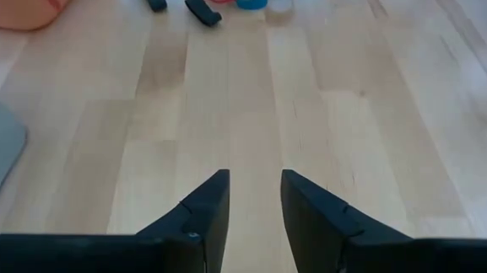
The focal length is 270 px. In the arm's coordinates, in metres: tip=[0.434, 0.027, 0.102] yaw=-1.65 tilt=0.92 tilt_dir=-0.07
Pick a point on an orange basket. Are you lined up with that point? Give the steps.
Orange basket: at (19, 3)
Spot straight below the gripper: (249, 238)
Gap right in the image ≈ -0.239 m
Gap up in the image ≈ 0.227 m
Image right, in the arm's axes = (cos(yaw), sin(yaw)) = (cos(-1.65), sin(-1.65)) = (-0.079, -0.997)
Image up, in the arm's axes = (-sin(yaw), cos(yaw)) = (0.997, -0.079)
Move = gap right * image right + gap up * image up = -0.239 * (-0.079, -0.997) + 0.227 * (0.997, -0.079) = (0.245, 0.220) m
Goal = tip + move = (0.434, 0.027) + (0.245, 0.220) = (0.679, 0.247) m
Distance to move = sqrt(0.245^2 + 0.220^2) = 0.329 m
Lined up (within 0.02 m)? 0.329 >= 0.02, so no
